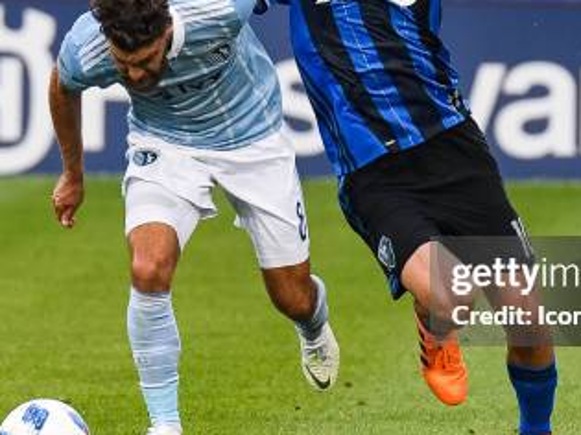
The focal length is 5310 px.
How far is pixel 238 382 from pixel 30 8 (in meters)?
14.3

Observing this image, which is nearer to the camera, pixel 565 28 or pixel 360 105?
pixel 360 105

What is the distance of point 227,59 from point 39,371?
16.0ft

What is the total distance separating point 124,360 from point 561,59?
40.8ft

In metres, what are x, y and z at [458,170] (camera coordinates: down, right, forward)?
(-0.17, 0.60, 19.06)

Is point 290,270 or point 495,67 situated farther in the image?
point 495,67

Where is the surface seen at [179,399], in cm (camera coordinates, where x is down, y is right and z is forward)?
(76, -46, 2214)

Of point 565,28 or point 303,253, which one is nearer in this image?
point 303,253

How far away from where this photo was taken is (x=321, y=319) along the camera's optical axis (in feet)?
68.3

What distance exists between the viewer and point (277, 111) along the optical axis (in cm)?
1995

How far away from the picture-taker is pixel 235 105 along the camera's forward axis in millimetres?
19499

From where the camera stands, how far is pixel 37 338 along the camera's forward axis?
2572 centimetres

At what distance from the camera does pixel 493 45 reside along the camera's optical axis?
36700 mm

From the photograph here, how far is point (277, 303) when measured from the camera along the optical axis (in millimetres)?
20396

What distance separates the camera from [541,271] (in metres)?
19.6

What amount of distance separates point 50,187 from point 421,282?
1812 cm

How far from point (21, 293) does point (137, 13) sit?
432 inches

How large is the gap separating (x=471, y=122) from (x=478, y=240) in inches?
28.2

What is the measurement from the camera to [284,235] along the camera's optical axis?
65.3 feet

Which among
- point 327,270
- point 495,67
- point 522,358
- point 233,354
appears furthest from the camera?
point 495,67

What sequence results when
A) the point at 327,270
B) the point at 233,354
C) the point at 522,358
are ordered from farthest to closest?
the point at 327,270 > the point at 233,354 > the point at 522,358

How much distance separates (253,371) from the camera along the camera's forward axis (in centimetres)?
2373

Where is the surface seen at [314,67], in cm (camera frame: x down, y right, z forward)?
(-55, 9, 1926)
